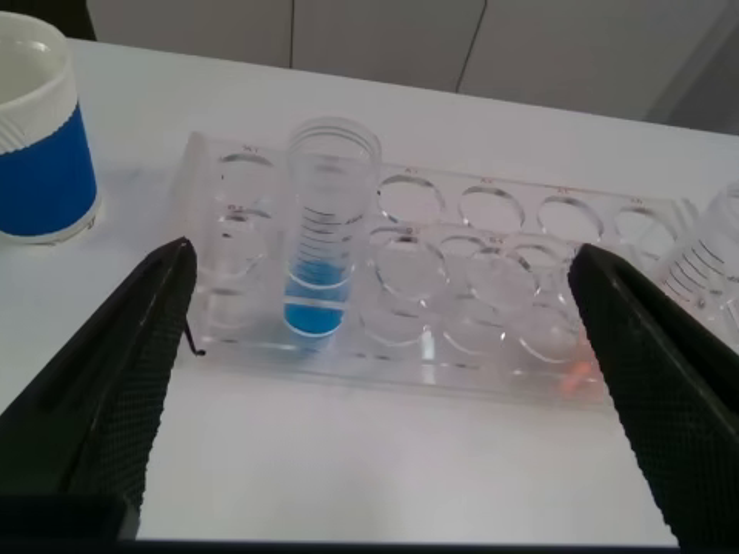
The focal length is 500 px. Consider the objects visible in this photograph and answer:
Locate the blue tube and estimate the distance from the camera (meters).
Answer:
(324, 231), 0.185 meters

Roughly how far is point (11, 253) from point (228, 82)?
19.0 cm

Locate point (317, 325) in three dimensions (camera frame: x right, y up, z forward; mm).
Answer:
(-22, -21, 211)

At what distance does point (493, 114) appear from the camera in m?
0.383

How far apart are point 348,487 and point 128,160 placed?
23.1cm

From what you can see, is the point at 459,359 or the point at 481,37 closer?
the point at 459,359

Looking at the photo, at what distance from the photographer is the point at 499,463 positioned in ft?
0.757

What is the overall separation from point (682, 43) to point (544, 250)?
817 mm

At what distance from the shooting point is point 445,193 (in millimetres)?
232

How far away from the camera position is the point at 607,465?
23.9 cm

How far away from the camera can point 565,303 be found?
0.729ft

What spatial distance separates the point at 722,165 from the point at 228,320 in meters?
0.382

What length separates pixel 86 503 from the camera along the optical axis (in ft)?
0.191

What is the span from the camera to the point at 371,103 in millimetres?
366

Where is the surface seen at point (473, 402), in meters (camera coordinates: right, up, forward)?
(0.050, -0.061, 0.245)

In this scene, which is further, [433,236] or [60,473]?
[433,236]

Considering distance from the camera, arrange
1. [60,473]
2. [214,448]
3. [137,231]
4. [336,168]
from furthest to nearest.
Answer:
1. [137,231]
2. [214,448]
3. [336,168]
4. [60,473]

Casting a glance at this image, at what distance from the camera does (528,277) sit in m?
0.220
